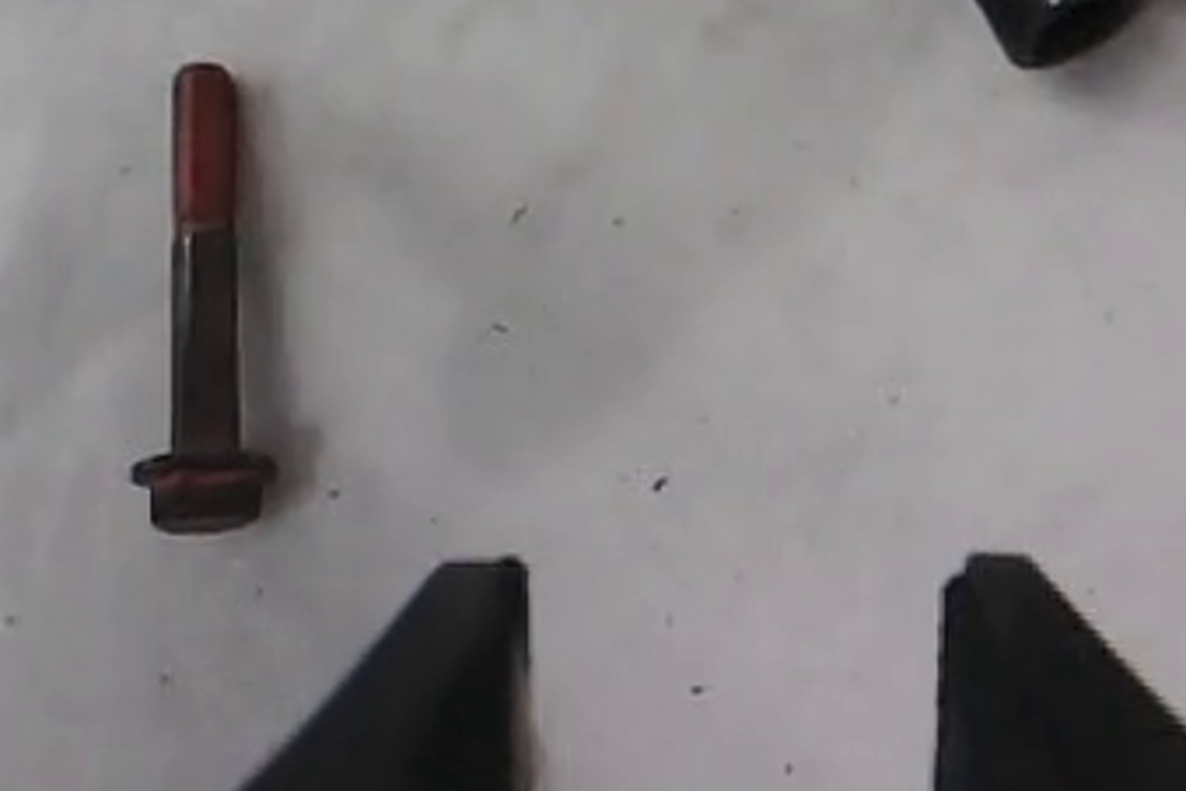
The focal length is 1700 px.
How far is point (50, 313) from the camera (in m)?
0.29
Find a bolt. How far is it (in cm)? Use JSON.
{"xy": [208, 484], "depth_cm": 25.2}
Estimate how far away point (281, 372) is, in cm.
26.1
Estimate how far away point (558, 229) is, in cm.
24.1
